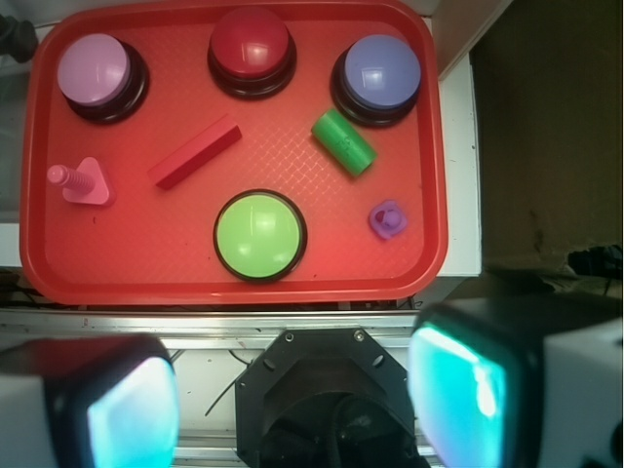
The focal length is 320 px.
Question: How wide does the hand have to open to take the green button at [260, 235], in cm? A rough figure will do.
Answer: Roughly 8 cm.

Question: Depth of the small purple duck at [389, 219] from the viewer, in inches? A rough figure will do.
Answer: Roughly 11 in.

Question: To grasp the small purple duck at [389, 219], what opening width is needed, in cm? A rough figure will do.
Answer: Roughly 3 cm.

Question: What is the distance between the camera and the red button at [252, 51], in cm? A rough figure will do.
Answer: Roughly 28 cm.

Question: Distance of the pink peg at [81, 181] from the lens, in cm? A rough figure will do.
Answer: Roughly 27 cm.

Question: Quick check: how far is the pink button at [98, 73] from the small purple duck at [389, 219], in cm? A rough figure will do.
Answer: Roughly 30 cm.

